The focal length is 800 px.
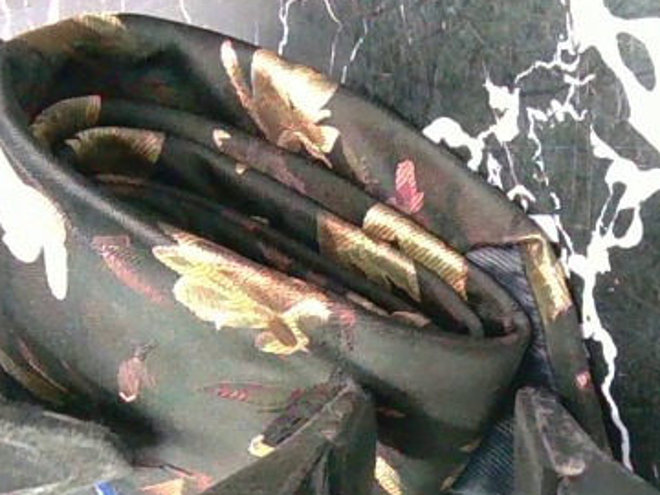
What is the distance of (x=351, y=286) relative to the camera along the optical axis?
0.15 metres

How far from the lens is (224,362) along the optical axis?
14.1 centimetres

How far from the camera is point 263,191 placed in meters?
0.16

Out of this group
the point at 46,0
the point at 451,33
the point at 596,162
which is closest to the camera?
the point at 596,162

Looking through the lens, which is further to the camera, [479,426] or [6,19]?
[6,19]

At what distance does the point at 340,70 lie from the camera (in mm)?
175

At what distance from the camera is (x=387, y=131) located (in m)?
0.16

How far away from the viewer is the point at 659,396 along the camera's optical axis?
125mm

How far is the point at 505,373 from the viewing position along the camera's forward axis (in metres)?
0.13

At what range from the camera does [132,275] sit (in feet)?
0.45

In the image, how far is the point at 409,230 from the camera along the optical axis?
0.497 feet

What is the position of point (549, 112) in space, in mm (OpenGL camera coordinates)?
(37, 23, -130)

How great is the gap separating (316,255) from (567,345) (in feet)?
0.17

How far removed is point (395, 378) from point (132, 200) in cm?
6.4

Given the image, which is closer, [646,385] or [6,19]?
[646,385]

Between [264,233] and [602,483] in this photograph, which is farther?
[264,233]

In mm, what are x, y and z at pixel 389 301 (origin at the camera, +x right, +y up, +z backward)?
(12, -10, -153)

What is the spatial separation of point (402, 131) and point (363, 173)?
0.040ft

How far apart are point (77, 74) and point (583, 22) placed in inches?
3.79

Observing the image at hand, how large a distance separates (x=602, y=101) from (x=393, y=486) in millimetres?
79

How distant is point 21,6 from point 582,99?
10.16 inches

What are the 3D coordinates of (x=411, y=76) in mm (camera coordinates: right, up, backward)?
(16, 33, -156)

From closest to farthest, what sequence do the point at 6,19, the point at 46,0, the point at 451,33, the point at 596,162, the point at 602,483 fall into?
1. the point at 602,483
2. the point at 596,162
3. the point at 451,33
4. the point at 46,0
5. the point at 6,19
